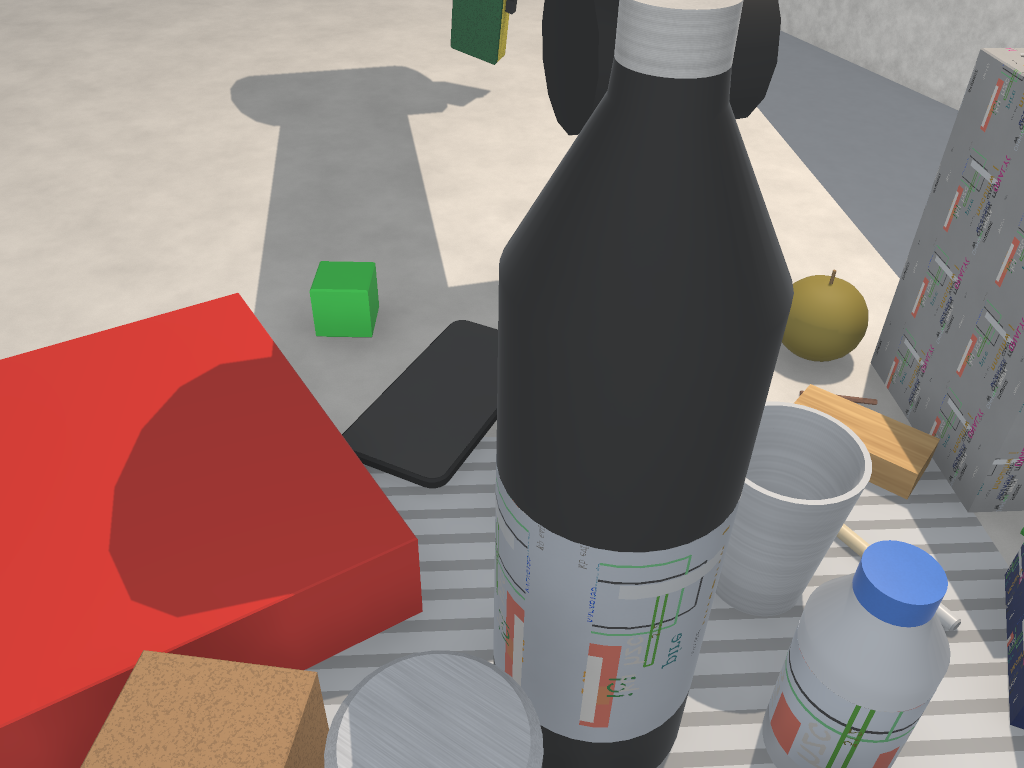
Query: The bottle at (631,391) is how far from the camera?
A. 6.2 centimetres B. 23.3 centimetres C. 12.0 centimetres D. 45.2 centimetres
Result: B
Query: Which is closer to where the photo was taken from, the cube at (345,299) or the cup at (788,526)?
A. the cup B. the cube
Result: A
Query: Depth estimate for the phone at (433,409), please.
A. 30.0 centimetres B. 188.6 centimetres C. 55.3 centimetres D. 102.2 centimetres
Result: C
Query: Tell me: point (98,738) or point (630,489), which is nearer the camera?
A. point (98,738) B. point (630,489)
Result: B
Query: Report the depth value at point (457,512).
A. 18.0 centimetres B. 29.9 centimetres C. 49.5 centimetres
Result: C
Query: What's the depth of point (427,382) in this frame?
A. 28.4 centimetres B. 14.0 centimetres C. 57.5 centimetres D. 6.9 centimetres
Result: C
